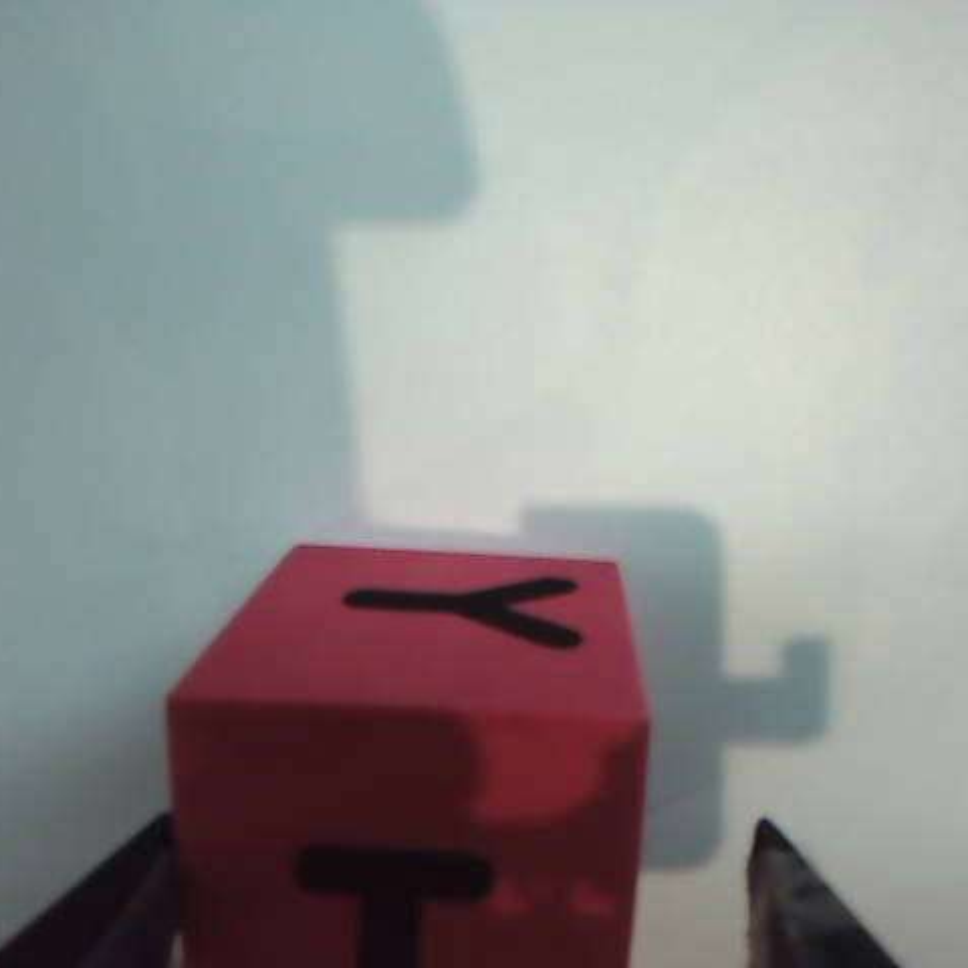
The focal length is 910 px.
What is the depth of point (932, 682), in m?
0.149
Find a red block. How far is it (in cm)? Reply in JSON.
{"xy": [410, 727], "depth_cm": 8.9}
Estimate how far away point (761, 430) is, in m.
0.139
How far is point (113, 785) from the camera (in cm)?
15.5
